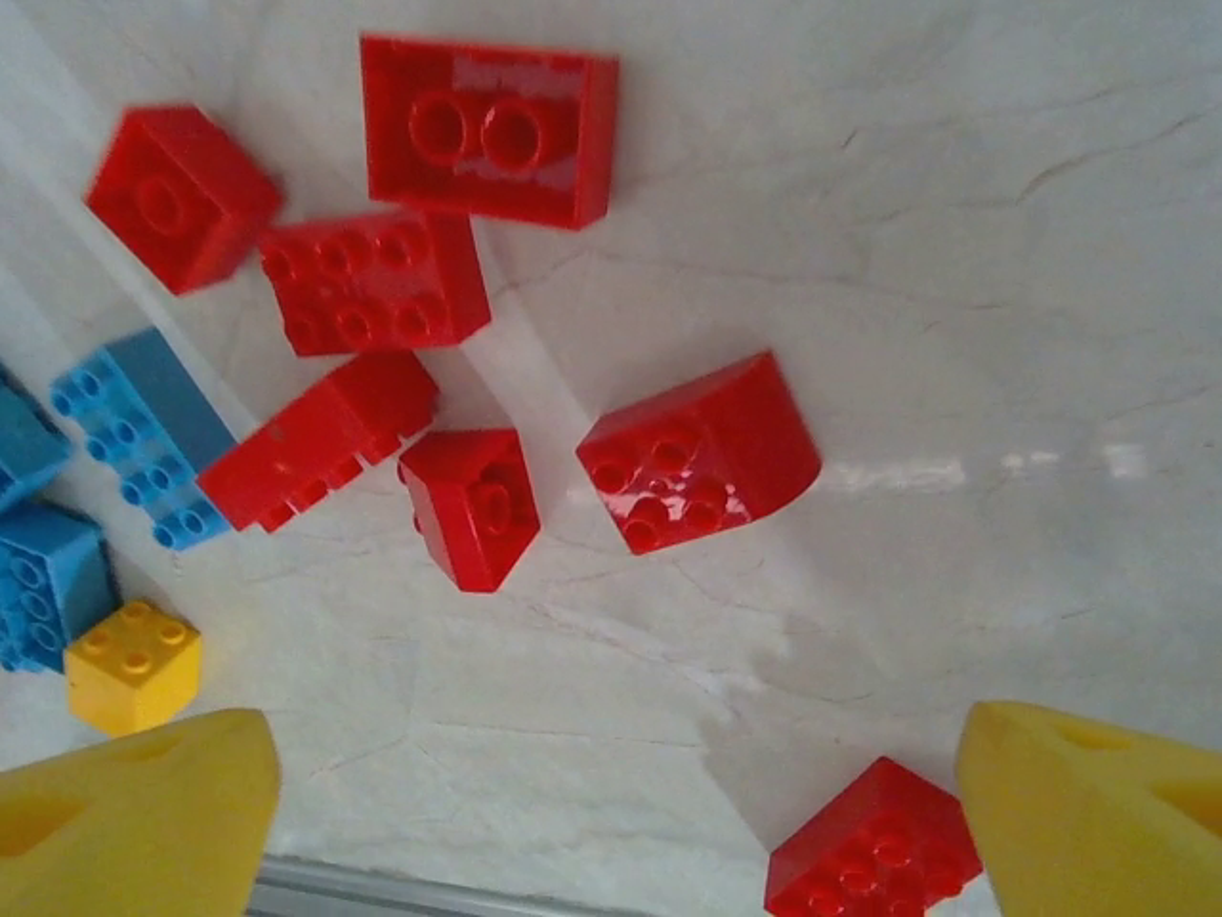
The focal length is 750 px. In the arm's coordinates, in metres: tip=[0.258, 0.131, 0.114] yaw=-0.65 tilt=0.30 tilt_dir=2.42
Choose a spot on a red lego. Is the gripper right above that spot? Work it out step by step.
Red lego: pixel (493, 132)
Going straight down, the gripper lands at: (723, 466)
Error right in the picture ~ -0.047 m
Error up in the picture ~ 0.068 m
Picture right, in the arm's axes = (cos(yaw), sin(yaw)) = (cos(-0.65), sin(-0.65)) = (0.796, -0.605)
Picture up, in the arm's axes = (-sin(yaw), cos(yaw)) = (0.605, 0.796)
Move = error right * picture right + error up * picture up = -0.047 * (0.796, -0.605) + 0.068 * (0.605, 0.796) = (0.004, 0.083) m
New position = tip + move = (0.258, 0.131) + (0.004, 0.083) = (0.262, 0.214) m
Distance to move = sqrt(0.004**2 + 0.083**2) = 0.083 m
Lined up (within 0.02 m)? 0.083 >= 0.02, so no
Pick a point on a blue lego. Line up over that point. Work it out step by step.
Blue lego: pixel (149, 425)
Going straight down, the gripper lands at: (723, 466)
Error right in the picture ~ -0.168 m
Error up in the picture ~ -0.008 m, ignoring height (the point only appears above the landing spot because of the viewpoint)
Picture right, in the arm's axes = (cos(yaw), sin(yaw)) = (cos(-0.65), sin(-0.65)) = (0.796, -0.605)
Picture up, in the arm's axes = (-sin(yaw), cos(yaw)) = (0.605, 0.796)
Move = error right * picture right + error up * picture up = -0.168 * (0.796, -0.605) + (-0.008) * (0.605, 0.796) = (-0.139, 0.095) m
New position = tip + move = (0.258, 0.131) + (-0.139, 0.095) = (0.119, 0.226) m
Distance to move = sqrt((-0.139)**2 + 0.095**2) = 0.168 m
Already lined up (within 0.02 m)? 0.168 >= 0.02, so no
